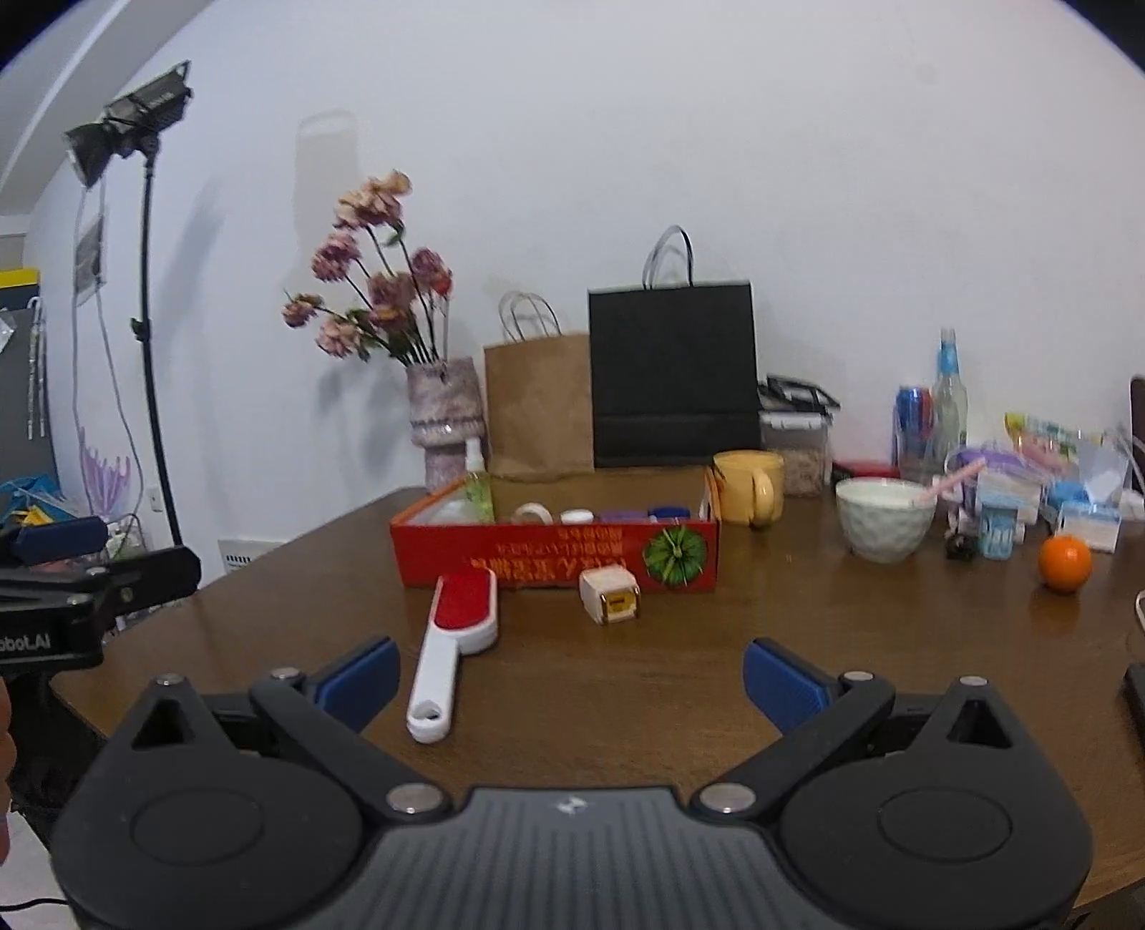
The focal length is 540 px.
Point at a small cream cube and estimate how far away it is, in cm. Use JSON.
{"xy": [610, 596], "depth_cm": 44.4}
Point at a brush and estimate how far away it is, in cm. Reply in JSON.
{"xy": [459, 629], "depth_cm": 40.0}
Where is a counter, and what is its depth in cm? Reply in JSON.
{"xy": [823, 629], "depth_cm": 39.8}
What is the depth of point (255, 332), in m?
1.11
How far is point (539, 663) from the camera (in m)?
0.39
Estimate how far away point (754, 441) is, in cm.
75.4
